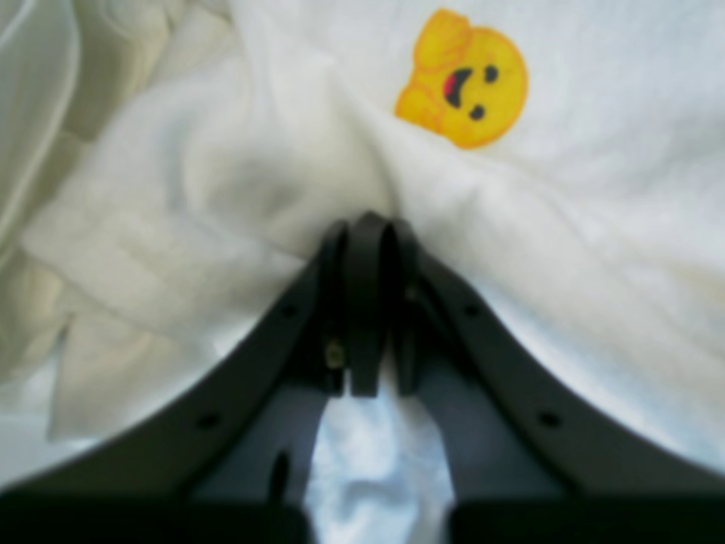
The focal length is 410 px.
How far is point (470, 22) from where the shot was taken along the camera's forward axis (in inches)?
4.35

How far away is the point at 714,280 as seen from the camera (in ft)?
0.341

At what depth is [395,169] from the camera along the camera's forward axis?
115 millimetres

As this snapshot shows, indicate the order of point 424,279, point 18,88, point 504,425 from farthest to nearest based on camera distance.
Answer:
point 18,88 > point 424,279 > point 504,425

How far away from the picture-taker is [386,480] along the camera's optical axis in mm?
124

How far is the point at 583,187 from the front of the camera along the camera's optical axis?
10.9 cm

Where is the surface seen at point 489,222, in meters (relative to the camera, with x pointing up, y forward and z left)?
(0.013, 0.109, -0.034)

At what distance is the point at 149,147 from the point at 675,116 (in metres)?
0.145

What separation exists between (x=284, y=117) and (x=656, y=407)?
13.1 cm

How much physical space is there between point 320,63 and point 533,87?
0.059 metres

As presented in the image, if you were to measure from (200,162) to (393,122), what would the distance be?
0.190 feet

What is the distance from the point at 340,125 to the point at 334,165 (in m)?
0.011

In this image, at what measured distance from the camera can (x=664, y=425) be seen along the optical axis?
0.108 m

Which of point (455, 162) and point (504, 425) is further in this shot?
point (455, 162)

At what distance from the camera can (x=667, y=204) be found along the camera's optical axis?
0.341ft

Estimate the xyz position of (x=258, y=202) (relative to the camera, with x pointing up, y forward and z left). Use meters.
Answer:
(0.021, 0.125, 0.031)

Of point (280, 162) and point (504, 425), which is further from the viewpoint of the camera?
point (280, 162)

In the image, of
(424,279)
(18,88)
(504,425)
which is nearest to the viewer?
(504,425)

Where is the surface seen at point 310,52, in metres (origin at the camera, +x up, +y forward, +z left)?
(0.062, 0.118, 0.015)

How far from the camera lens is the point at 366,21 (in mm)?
116

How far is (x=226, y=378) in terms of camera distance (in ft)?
0.225

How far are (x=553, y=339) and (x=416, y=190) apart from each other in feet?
0.183
